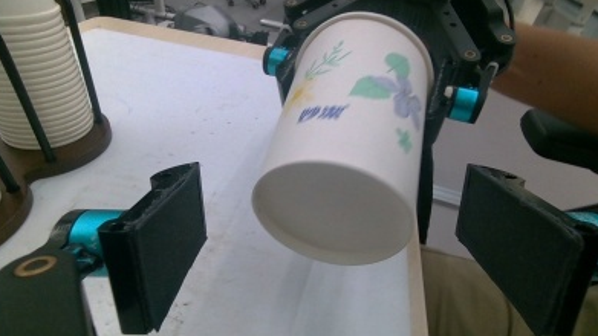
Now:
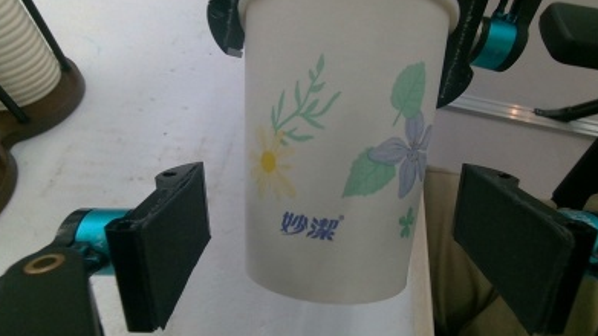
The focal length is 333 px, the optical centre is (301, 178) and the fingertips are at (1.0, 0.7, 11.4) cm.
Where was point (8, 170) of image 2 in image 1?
[24, 201]
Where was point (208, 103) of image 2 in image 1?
[222, 162]
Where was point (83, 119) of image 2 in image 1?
[104, 165]
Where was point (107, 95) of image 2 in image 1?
[130, 147]
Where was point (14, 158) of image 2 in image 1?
[32, 192]
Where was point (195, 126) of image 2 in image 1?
[207, 181]
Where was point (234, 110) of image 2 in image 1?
[246, 171]
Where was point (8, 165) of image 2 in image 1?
[25, 197]
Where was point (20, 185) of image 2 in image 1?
[31, 218]
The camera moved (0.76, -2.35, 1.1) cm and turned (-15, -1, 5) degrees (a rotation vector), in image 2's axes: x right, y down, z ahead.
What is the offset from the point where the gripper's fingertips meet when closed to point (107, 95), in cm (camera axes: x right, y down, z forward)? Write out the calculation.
Same point in image 1: (130, 147)
Lens distortion: small
Without the rotation = (130, 147) rotated by (15, 1, -5) degrees = (122, 72)
Parallax in y = 72 − 95 = -23 px
Pixels from centre = 72 − 178 = -106 px
Depth = (focal length × move down − pixels from centre × move ahead) / parallax = (333 × (-2.35) − (-106) × 1.1) / (-23) = (-782.55 − (-116.6)) / (-23) = -665.95 / (-23) = 29.0 cm
Right of the camera = (x − centre x) × depth / focal length = (107 − 301) × 29.0 / 333 = -16.9 cm
Down from the camera = (y − centre y) × depth / focal length = (95 − 178) × 29.0 / 333 = -7.2 cm
Offset = (right, down, depth) − fingertips = (-16.9, -7.2, 29.0) − (1.0, 0.7, 11.4) = (-17.9, -7.9, 17.6) cm
Between the fingers? no
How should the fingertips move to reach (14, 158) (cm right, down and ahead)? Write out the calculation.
Same point in image 1: (32, 192)
Lens distortion: small
Without the rotation = (32, 192) rotated by (15, 1, -5) degrees = (36, 128)
Parallax in y = 128 − 158 = -30 px
Pixels from centre = 128 − 178 = -50 px
Depth = (focal length × move down − pixels from centre × move ahead) / parallax = (333 × (-2.35) − (-50) × 1.1) / (-30) = (-782.55 − (-55)) / (-30) = -727.55 / (-30) = 24.3 cm
Right of the camera ≈ -21.2 cm
Down from the camera ≈ -1.5 cm
Offset = (right, down, depth) − fingertips = (-21.2, -1.5, 24.3) − (1.0, 0.7, 11.4) = (-22.2, -2.2, 12.9) cm
Between the fingers? no
